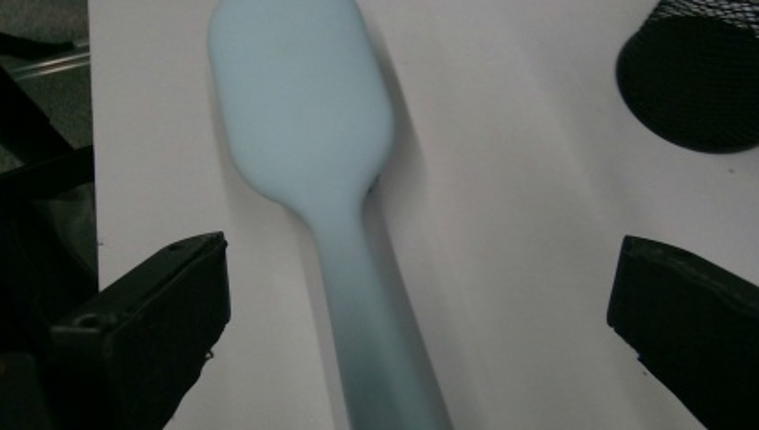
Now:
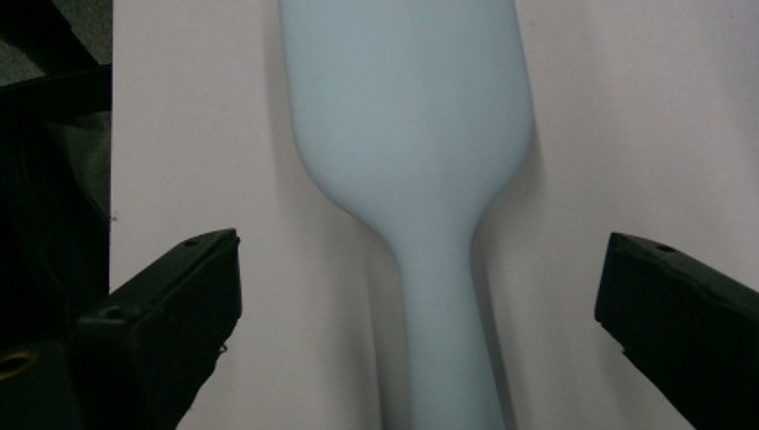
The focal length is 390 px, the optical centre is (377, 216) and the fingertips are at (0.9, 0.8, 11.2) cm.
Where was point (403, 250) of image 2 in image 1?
[313, 220]
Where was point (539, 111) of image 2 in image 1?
[419, 129]
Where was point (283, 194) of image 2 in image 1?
[231, 205]
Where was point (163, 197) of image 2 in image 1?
[139, 221]
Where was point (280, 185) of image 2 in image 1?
[228, 198]
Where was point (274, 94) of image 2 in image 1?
[219, 133]
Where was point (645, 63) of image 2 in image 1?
[490, 84]
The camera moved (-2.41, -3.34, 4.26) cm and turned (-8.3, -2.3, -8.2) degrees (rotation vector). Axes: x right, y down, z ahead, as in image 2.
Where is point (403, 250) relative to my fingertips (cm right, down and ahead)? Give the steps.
Same point in image 1: (313, 220)
Lens distortion: small
Without the rotation = (313, 220) rotated by (8.3, 2.3, 8.2) degrees = (333, 155)
Parallax in y = 155 - 250 = -95 px
Pixels from centre = 155 - 216 = -61 px
Depth = (focal length * move down - pixels from centre * move ahead) / parallax = (390 * (-3.34) - (-61) * 4.26) / (-95) = (-1302.6 - (-259.86)) / (-95) = -1042.74 / (-95) = 11.0 cm
Right of the camera = (x - centre x) * depth / focal length = (403 - 377) * 11.0 / 390 = 0.7 cm
Down from the camera = (y - centre y) * depth / focal length = (250 - 216) * 11.0 / 390 = 1.0 cm
Offset = (right, down, depth) - fingertips = (0.7, 1.0, 11.0) - (0.9, 0.8, 11.2) = (-0.2, 0.2, -0.2) cm
Would closing now pinch that exact spot? yes
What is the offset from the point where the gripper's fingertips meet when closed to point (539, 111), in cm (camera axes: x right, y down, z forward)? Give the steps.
Same point in image 1: (419, 129)
Lens distortion: small
Without the rotation = (419, 129) rotated by (8.3, 2.3, 8.2) degrees = (454, 75)
Parallax in x = 454 - 539 = -85 px
Pixels from centre = 454 - 377 = 77 px
Depth = (focal length * move right - pixels from centre * move ahead) / parallax = (390 * (-2.41) - 77 * 4.26) / (-85) = (-939.9 - 328.02) / (-85) = -1267.92 / (-85) = 14.9 cm
Right of the camera = (x - centre x) * depth / focal length = (539 - 377) * 14.9 / 390 = 6.2 cm
Down from the camera = (y - centre y) * depth / focal length = (111 - 216) * 14.9 / 390 = -4.0 cm
Offset = (right, down, depth) - fingertips = (6.2, -4.0, 14.9) - (0.9, 0.8, 11.2) = (5.3, -4.8, 3.7) cm
Would closing now pinch that exact spot? no
